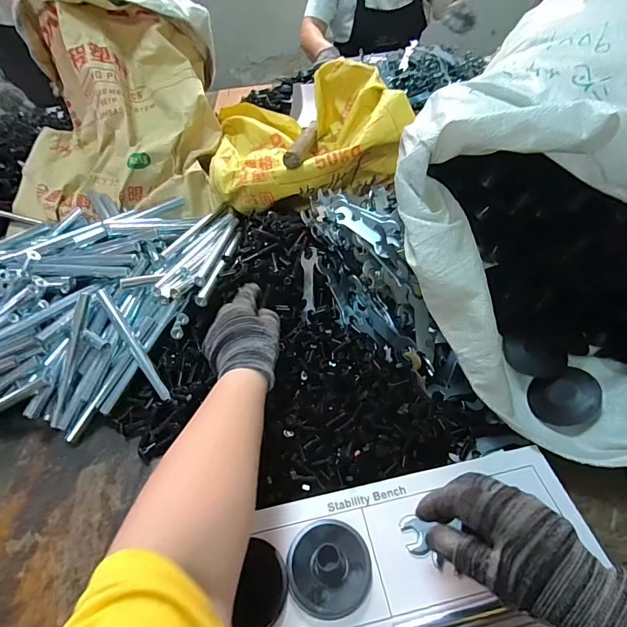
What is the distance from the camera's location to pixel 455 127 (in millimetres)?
370

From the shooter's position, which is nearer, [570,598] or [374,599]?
[570,598]

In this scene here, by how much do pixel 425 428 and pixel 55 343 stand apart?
484 millimetres

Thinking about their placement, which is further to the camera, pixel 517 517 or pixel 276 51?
pixel 276 51

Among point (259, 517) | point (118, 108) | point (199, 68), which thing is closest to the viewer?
point (259, 517)

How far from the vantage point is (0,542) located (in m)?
0.437

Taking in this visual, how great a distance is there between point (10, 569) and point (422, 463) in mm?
436

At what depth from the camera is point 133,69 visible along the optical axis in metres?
0.790

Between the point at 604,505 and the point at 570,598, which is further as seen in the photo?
the point at 604,505

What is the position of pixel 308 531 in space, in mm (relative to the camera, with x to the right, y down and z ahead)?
(-5, 201, 378)

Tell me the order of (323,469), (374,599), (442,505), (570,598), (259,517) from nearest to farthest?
(570,598)
(442,505)
(374,599)
(259,517)
(323,469)

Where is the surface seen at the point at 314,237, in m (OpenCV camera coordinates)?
(0.001, -0.097, 0.522)

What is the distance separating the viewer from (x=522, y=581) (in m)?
0.250

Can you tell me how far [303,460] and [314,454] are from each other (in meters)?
0.012

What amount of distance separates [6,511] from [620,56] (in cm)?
83.9

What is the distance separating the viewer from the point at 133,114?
767mm

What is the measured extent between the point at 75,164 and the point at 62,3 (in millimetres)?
279

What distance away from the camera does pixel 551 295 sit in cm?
47.7

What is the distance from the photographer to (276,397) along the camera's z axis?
1.518 feet

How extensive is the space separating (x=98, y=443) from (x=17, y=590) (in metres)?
0.156

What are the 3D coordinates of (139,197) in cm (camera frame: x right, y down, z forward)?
(-30.8, -20.6, 72.4)

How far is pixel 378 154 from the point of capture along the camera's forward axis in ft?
2.134

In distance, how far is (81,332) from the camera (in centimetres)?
51.7
